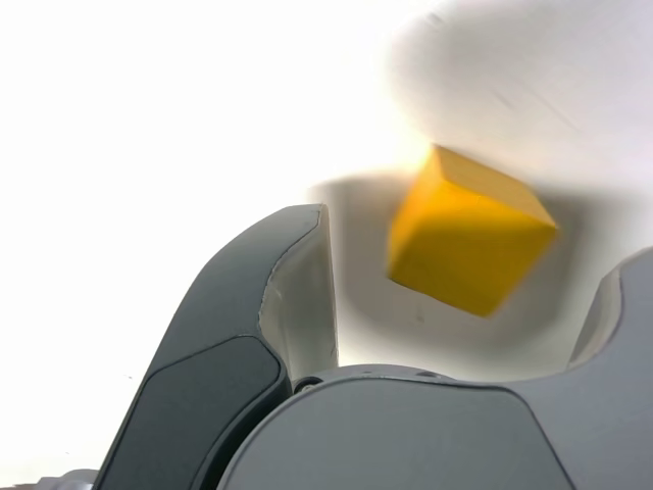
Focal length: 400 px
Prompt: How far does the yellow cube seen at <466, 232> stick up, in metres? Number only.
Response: 0.039

